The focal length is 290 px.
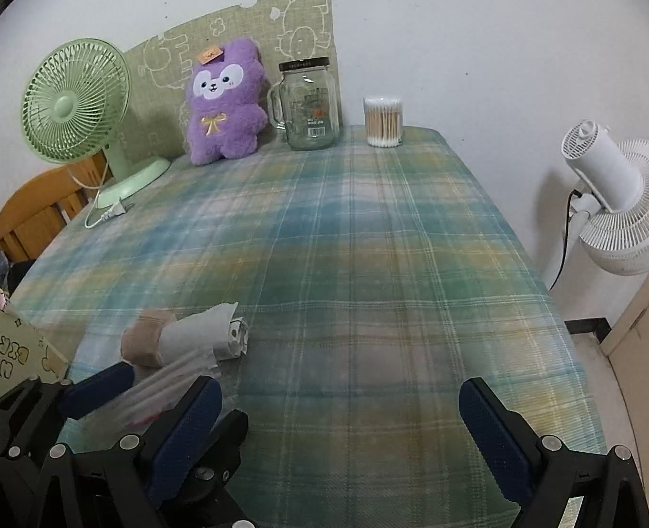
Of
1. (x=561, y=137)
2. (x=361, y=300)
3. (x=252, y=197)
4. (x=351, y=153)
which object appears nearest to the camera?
(x=361, y=300)

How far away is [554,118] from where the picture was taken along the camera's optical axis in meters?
0.407

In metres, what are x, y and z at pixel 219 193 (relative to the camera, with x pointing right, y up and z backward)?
(-0.131, 0.090, -0.345)

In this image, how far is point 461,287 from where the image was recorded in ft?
0.588

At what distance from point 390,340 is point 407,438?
0.187 feet

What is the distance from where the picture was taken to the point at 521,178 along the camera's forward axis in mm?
510

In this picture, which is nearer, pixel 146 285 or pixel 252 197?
pixel 146 285

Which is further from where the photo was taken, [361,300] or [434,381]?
[361,300]

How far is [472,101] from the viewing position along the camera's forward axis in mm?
434

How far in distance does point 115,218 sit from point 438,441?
48.0cm

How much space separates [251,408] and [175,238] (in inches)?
8.22

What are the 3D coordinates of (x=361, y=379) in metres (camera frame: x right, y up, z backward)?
(0.019, -0.058, -0.141)

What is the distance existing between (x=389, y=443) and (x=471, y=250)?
0.156 m

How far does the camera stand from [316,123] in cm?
39.1

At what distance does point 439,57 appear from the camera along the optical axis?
0.392 meters

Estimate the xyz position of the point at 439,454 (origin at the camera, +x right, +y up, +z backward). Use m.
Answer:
(0.052, -0.084, -0.104)

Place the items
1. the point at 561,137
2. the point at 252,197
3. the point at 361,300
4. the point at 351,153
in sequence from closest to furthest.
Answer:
1. the point at 361,300
2. the point at 252,197
3. the point at 351,153
4. the point at 561,137

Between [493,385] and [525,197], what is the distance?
1.930 feet

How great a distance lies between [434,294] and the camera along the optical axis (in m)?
0.178

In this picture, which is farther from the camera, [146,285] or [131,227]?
[131,227]

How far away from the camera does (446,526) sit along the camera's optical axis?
0.254ft

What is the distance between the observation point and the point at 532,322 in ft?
0.488

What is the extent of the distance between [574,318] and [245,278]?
1159 millimetres
